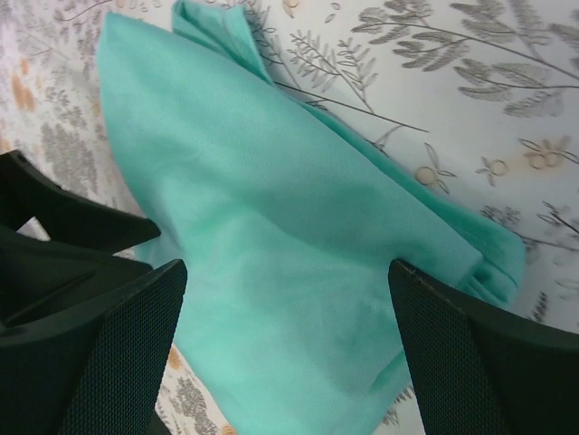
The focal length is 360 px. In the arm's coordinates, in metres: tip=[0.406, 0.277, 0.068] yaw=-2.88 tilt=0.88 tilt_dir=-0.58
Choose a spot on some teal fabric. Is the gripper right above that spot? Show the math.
Teal fabric: pixel (288, 217)
Where the gripper would land: (324, 249)
Error right in the picture ≈ -0.017 m
Error up in the picture ≈ 0.015 m
Picture right, in the arm's axes = (cos(yaw), sin(yaw)) = (cos(-2.88), sin(-2.88)) = (-0.966, -0.259)
Picture up, in the arm's axes = (-sin(yaw), cos(yaw)) = (0.259, -0.966)
Move = error right × picture right + error up × picture up = -0.017 × (-0.966, -0.259) + 0.015 × (0.259, -0.966) = (0.020, -0.010) m
New position = tip + move = (0.406, 0.277) + (0.020, -0.010) = (0.426, 0.267) m
Distance to move = √(0.020² + (-0.010)²) = 0.022 m
Lined up (within 0.02 m)? 0.022 ≥ 0.02, so no
